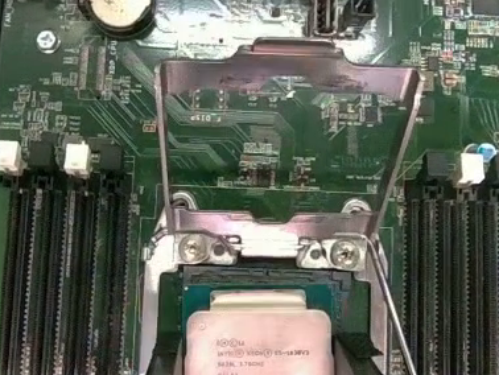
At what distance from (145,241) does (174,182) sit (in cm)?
2.0

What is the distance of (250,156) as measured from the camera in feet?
0.554

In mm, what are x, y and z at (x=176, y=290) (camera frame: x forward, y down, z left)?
(163, 32, 23)

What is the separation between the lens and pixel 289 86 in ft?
0.560

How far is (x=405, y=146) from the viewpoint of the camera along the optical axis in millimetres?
173

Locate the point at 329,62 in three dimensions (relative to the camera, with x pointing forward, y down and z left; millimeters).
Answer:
(170, -41, -26)

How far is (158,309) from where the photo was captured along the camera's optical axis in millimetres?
162

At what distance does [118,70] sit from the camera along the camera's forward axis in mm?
168

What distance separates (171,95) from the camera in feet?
0.552

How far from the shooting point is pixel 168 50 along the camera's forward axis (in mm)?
169

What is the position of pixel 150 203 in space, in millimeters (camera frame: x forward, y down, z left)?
(166, 5, 31)

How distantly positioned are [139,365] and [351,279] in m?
0.071

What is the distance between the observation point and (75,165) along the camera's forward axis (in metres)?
0.148

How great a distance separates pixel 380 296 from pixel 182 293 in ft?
0.202

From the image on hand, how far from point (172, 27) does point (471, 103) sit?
0.335 feet

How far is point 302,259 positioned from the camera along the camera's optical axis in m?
0.163

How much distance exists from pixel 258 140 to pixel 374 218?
0.044 metres

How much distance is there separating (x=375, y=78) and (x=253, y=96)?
0.041 metres
